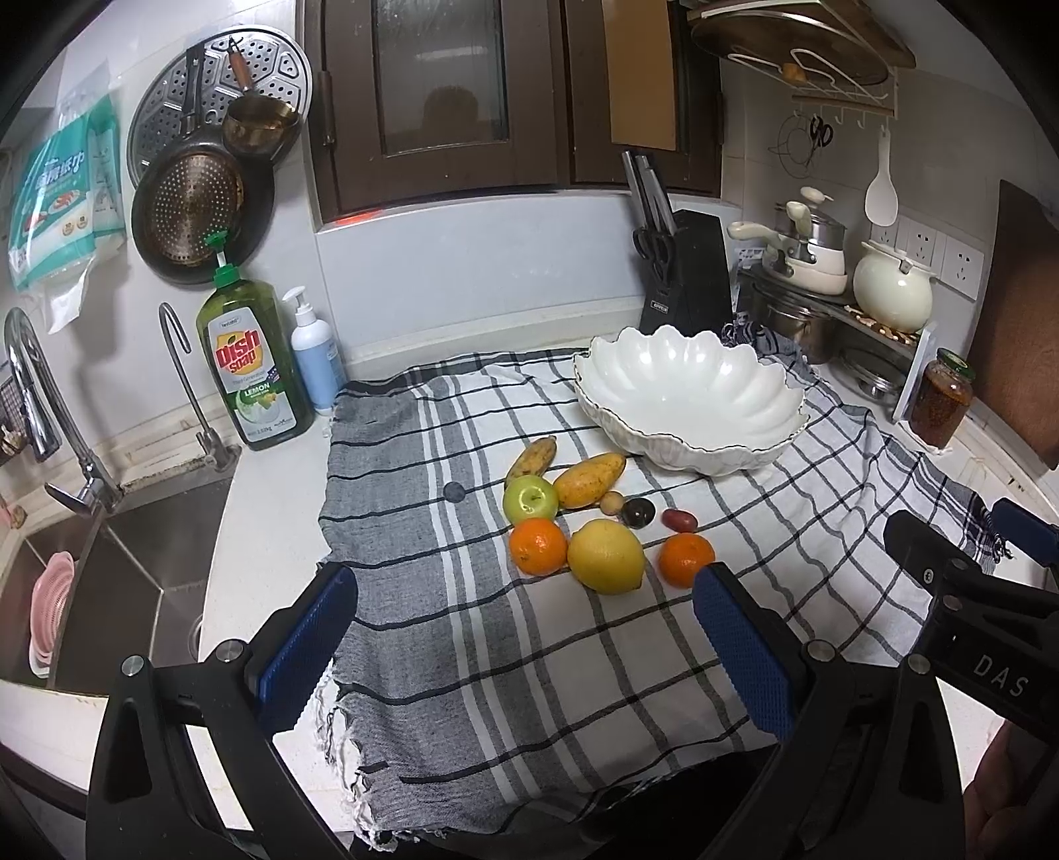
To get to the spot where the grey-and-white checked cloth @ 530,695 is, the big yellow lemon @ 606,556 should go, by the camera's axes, 5.5cm to the left, 9.3cm down and 3.9cm back.
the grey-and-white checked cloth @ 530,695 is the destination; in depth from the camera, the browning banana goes closer
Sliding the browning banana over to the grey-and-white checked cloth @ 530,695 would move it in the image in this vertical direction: down.
